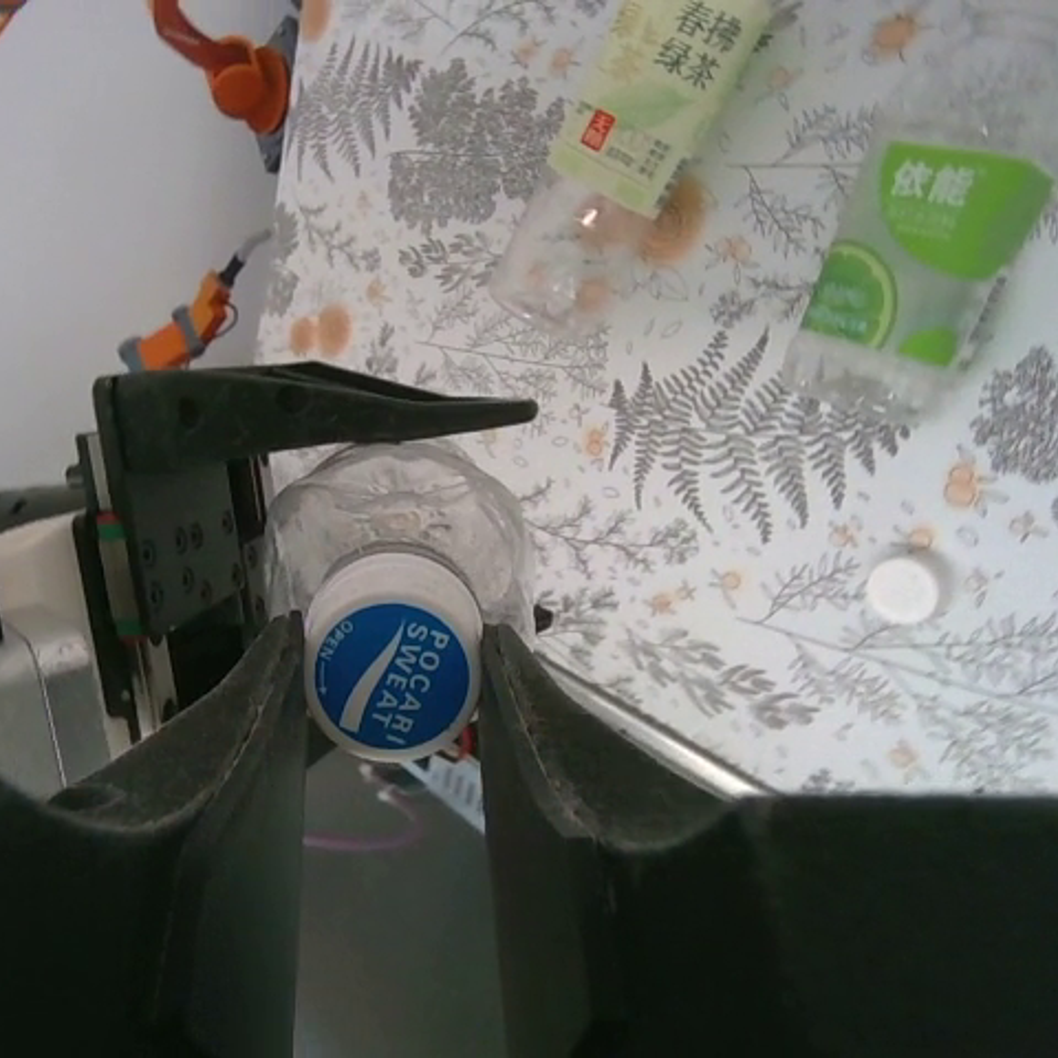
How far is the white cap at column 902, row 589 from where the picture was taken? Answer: It's about 362 mm away.
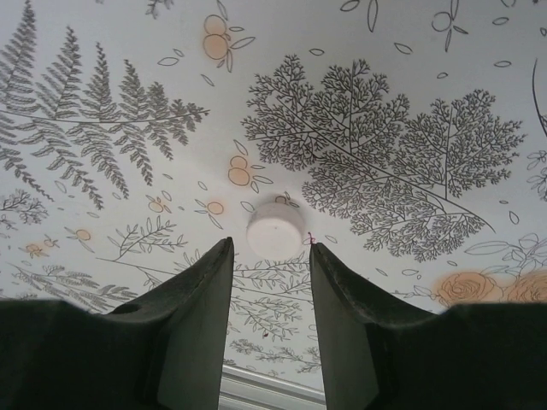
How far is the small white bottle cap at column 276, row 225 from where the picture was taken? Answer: It's about 169 mm away.
